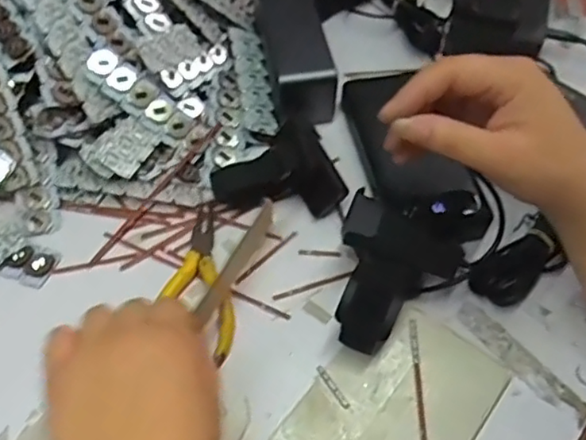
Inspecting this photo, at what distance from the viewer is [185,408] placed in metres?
0.277

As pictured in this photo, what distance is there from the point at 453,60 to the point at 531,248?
163 millimetres

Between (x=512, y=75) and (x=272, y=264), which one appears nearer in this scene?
(x=512, y=75)

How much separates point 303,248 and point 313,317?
54 mm

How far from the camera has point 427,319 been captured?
1.311 feet

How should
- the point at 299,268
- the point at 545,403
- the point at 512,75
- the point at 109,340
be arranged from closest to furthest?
the point at 109,340 < the point at 512,75 < the point at 545,403 < the point at 299,268

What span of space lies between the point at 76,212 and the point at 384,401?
256 millimetres

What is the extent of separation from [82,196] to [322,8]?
31.6cm

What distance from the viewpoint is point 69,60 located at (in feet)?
1.470

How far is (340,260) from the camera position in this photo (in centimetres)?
43.1

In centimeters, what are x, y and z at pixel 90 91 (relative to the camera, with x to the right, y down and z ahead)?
(-15.3, -9.7, 45.2)

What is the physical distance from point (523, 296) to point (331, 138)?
0.191 m

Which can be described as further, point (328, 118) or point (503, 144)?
point (328, 118)

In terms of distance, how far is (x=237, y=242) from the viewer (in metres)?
0.442

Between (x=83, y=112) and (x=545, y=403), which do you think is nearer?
(x=545, y=403)

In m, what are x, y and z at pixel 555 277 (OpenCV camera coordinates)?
(0.177, 0.039, 0.423)

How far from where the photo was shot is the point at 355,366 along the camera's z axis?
0.386 m

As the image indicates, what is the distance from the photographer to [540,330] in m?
0.409

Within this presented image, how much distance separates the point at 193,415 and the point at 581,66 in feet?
1.544

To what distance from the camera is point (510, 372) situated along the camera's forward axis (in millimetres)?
391

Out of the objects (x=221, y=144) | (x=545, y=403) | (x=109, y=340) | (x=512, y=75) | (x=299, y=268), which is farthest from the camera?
(x=221, y=144)

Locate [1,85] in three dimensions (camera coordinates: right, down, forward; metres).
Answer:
(-0.211, -0.097, 0.430)

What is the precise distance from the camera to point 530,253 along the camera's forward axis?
1.389ft
